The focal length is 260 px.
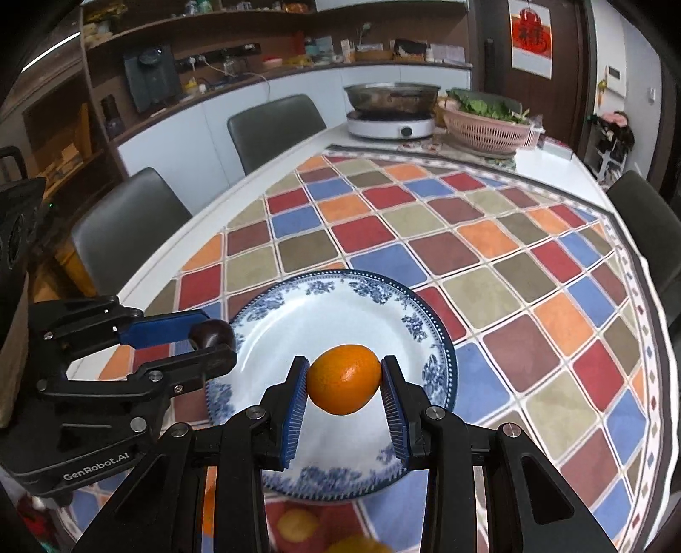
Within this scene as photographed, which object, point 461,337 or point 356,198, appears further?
point 356,198

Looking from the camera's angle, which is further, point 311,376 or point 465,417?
point 465,417

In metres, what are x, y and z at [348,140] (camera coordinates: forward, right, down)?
(0.618, 0.010, -0.410)

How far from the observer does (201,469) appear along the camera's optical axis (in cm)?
5.8

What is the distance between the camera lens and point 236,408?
19.4 cm

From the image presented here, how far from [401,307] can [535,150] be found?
2.502 ft

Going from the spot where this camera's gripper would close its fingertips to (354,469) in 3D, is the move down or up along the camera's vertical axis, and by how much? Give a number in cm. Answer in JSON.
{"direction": "down", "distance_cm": 8.7}

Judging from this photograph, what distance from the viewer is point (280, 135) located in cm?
73.5

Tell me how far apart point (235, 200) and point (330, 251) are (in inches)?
10.76

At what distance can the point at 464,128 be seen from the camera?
44.6cm

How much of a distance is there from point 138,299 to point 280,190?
0.317 meters

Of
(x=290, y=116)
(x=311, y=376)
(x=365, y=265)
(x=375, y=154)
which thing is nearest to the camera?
(x=311, y=376)

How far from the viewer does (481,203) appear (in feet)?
1.183

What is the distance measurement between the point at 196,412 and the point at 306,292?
0.544 feet

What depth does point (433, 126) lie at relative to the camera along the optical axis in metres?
0.554

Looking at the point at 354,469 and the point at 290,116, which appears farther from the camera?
the point at 290,116

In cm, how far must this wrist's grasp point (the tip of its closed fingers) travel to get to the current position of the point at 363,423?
8.3

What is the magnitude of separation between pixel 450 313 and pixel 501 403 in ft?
0.327

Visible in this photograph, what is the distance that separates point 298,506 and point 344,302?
7.47 inches

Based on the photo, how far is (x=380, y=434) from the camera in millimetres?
174

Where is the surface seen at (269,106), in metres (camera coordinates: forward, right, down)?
(0.688, -0.252, -0.626)

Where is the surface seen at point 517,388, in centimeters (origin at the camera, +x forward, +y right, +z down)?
(18.0, 14.9, 8.2)

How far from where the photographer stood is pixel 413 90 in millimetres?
445

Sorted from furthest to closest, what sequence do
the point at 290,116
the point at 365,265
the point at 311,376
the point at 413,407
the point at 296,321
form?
the point at 290,116 > the point at 365,265 > the point at 296,321 > the point at 311,376 > the point at 413,407

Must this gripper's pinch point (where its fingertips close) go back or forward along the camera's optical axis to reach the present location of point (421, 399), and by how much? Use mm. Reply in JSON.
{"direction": "back", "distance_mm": 44}

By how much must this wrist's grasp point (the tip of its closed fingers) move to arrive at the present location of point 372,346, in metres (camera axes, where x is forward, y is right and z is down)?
(0.095, 0.023, 0.010)

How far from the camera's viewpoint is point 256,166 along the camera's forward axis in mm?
708
